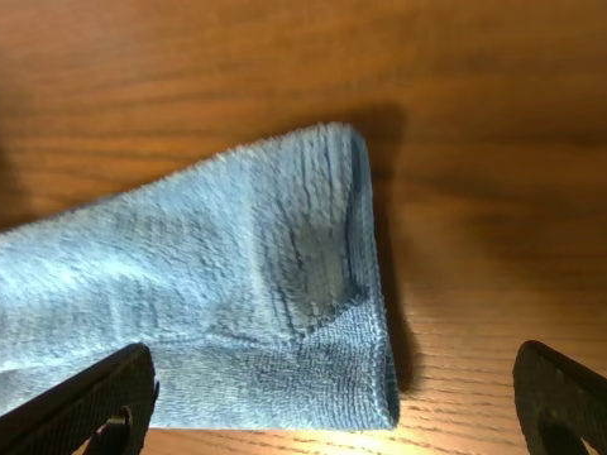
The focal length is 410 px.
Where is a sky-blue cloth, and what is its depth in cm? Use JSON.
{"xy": [213, 266], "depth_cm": 15.9}
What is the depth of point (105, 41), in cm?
22.0
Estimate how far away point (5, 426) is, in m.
0.06
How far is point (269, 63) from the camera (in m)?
0.18
